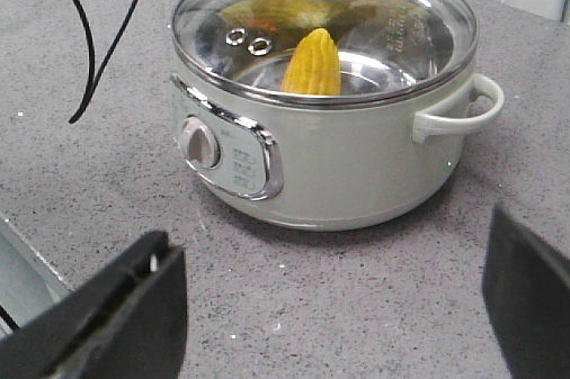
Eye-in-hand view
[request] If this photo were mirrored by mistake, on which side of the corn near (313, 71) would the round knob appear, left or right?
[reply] right
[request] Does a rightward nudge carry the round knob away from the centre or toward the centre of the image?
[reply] toward the centre
